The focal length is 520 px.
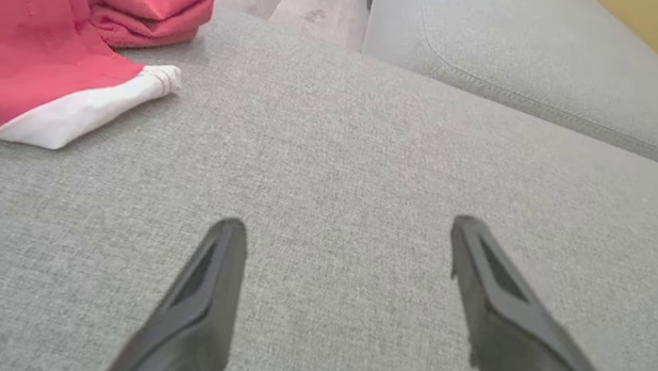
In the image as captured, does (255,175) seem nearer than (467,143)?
Yes

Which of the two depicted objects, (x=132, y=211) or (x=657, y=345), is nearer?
(x=132, y=211)

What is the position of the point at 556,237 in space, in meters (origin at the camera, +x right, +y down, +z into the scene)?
(0.122, 0.028, 0.274)

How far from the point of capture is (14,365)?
0.492 feet

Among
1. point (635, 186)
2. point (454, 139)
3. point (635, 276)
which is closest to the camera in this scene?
point (635, 276)

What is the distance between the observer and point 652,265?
280 mm

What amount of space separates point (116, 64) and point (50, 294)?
13.9 cm

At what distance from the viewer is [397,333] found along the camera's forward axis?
7.68 inches

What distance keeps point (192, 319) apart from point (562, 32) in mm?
820

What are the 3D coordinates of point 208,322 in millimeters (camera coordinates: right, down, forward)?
(-18, 21, 80)

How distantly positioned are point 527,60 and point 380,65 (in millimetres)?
320

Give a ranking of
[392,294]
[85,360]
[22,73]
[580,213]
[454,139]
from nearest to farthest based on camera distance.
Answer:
[85,360], [392,294], [22,73], [580,213], [454,139]

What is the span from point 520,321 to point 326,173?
186 millimetres

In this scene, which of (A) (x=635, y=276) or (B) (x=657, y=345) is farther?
(A) (x=635, y=276)

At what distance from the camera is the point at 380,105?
1.111 feet

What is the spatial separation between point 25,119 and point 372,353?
16.1cm

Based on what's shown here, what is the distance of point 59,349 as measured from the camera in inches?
6.17

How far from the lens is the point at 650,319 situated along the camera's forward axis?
244mm

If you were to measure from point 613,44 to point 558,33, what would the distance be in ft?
0.490

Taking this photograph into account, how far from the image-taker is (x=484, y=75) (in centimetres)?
61.0

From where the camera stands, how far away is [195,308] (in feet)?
0.264

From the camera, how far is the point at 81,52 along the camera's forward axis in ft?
0.879

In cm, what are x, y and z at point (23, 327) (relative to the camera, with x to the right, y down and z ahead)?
(-9.3, 4.3, 15.8)
